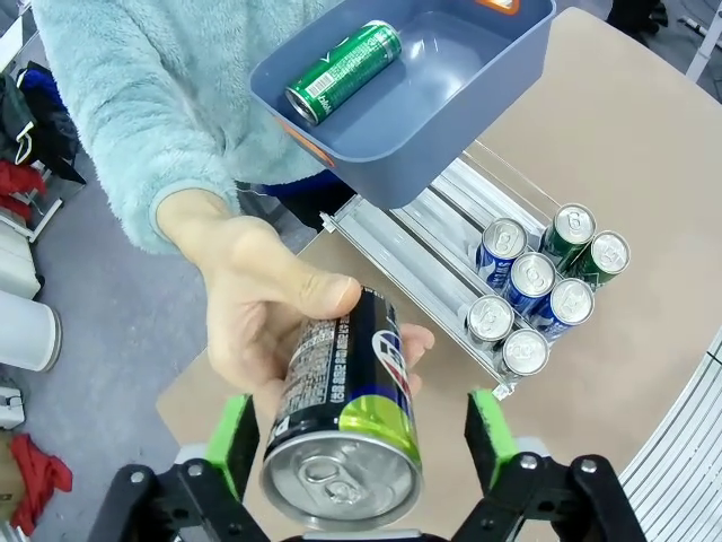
Q: What margin of depth does the point at (x=67, y=172) have over the point at (x=197, y=223) in centimeters? Round it.
A: around 168 centimetres
Q: how far past the black Pepsi can at (x=351, y=413) is the point at (x=434, y=37), depth-wise
I need it in centimeters. Round it.
A: around 30 centimetres
Q: What's the z-distance of the point at (x=642, y=501) from the camera in centimeters? Round it.
A: around 52 centimetres
